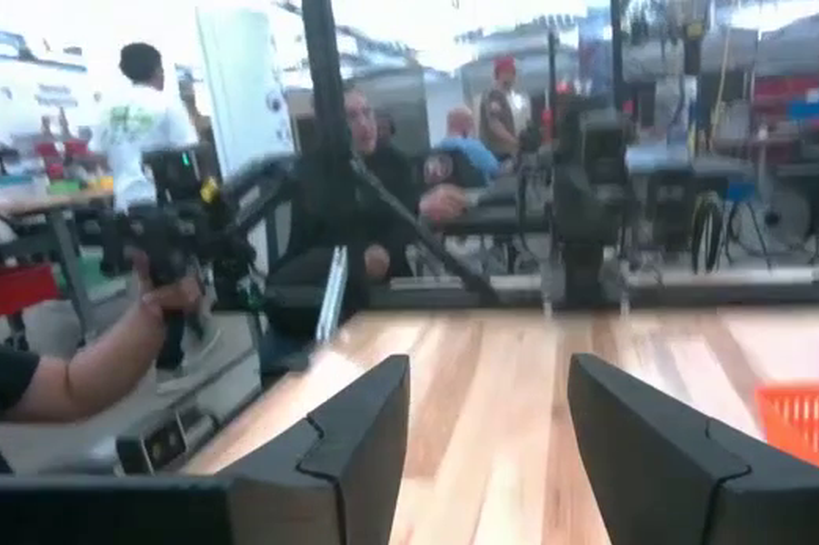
<question>how far do the fingers have to go forward to get to the basket at <808, 410>
Use mm. Digits only.</question>
<answer>230</answer>
<question>Where does the basket at <808, 410> sit laterally compared with the fingertips in mm? Digits only. Count right as positive.</question>
<answer>+267</answer>
<question>For the tool to point directly at the basket at <808, 410>, does it move up or down in the camera picture?</question>
<answer>down</answer>
